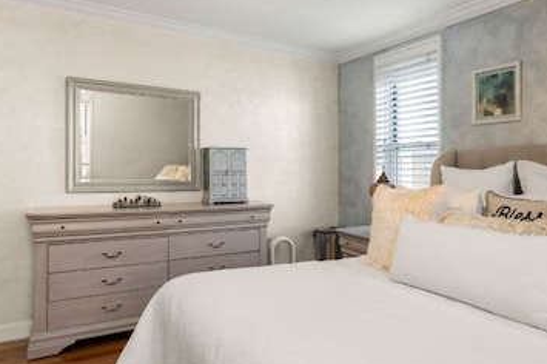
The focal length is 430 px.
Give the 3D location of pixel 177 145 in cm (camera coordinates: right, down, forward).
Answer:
(-78, -32, 398)

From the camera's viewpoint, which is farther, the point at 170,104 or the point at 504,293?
the point at 170,104

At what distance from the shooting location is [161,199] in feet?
13.0

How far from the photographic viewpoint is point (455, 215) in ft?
6.07

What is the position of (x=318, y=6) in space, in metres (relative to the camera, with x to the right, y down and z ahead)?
(0.36, -1.33, 3.27)

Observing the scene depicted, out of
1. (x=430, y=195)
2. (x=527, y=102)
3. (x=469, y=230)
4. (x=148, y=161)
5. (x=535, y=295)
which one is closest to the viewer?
(x=535, y=295)

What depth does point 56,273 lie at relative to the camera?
10.5 ft

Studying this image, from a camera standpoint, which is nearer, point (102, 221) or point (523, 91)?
point (523, 91)

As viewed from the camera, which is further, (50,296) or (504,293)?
(50,296)

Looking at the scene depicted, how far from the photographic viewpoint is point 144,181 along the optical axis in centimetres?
389

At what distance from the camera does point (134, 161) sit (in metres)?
3.88

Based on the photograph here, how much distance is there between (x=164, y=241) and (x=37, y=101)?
137 centimetres

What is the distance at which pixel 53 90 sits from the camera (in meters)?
3.60

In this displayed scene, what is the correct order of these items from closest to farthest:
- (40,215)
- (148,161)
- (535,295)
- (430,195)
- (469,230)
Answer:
1. (535,295)
2. (469,230)
3. (430,195)
4. (40,215)
5. (148,161)

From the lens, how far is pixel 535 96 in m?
2.54

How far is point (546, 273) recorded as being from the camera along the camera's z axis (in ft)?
4.02

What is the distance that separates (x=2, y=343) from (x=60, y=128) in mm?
1553

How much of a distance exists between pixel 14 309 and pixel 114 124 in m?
1.49

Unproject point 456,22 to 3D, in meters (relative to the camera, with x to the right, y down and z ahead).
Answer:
(1.42, -1.24, 3.12)

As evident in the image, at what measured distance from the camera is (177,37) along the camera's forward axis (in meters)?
3.94

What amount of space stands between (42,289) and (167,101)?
1.66 m

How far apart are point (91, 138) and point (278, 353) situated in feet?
9.89

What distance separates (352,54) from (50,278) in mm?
3156
